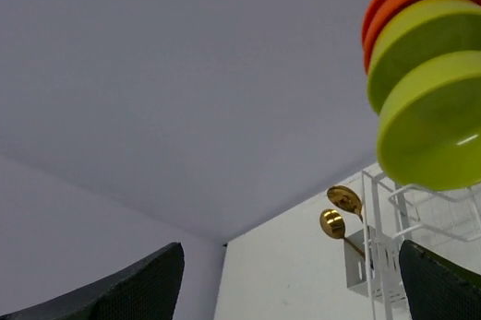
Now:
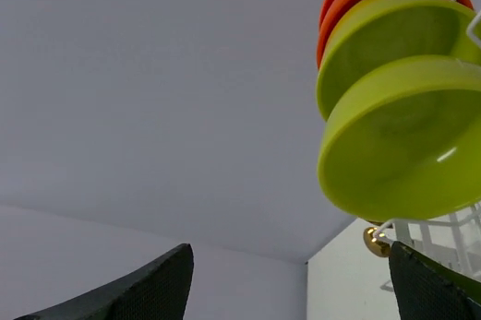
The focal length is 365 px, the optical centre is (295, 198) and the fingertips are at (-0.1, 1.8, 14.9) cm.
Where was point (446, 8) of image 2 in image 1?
out of view
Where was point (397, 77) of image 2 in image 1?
[458, 64]
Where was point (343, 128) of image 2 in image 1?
[410, 102]
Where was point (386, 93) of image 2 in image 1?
[449, 76]
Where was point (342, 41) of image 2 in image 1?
[404, 34]
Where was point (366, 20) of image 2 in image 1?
[426, 19]
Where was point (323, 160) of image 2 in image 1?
[386, 130]
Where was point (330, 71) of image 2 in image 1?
[386, 58]
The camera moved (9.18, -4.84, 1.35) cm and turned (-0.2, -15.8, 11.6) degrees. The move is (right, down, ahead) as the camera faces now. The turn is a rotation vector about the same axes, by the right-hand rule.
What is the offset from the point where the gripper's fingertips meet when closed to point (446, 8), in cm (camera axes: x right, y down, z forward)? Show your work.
In image 1: out of view, so can't triangulate
Estimated depth ~ 21.9 cm
Right of the camera ~ 9.2 cm
Down from the camera ~ -11.6 cm
From the fingertips = (right, down, depth) - fingertips = (9.2, -11.6, 21.9) - (-0.1, 1.8, 14.9) = (9.3, -13.4, 7.0) cm
Is that point where the fingertips would close? no
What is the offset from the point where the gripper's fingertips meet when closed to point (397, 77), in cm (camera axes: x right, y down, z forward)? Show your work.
In image 1: (458, 64)
Lens distortion: small
Corrected for the turn = (458, 64) rotated by (0.2, 15.8, -11.6) degrees = (560, -8)
Parallax in x = 560 - 397 = 163 px
Pixels from centre = 560 - 295 = 265 px
Depth = (focal length * move right - pixels from centre * move ahead) / parallax = (365 * 9.18 - 265 * 1.35) / 163 = (3350.7 - 357.75) / 163 = 2992.95 / 163 = 18.4 cm
Right of the camera = (x - centre x) * depth / focal length = (397 - 295) * 18.4 / 365 = 5.1 cm
Down from the camera = (y - centre y) * depth / focal length = (77 - 198) * 18.4 / 365 = -6.1 cm
From the fingertips = (right, down, depth) - fingertips = (5.1, -6.1, 18.4) - (-0.1, 1.8, 14.9) = (5.2, -7.9, 3.5) cm
Is that point where the fingertips would close? no
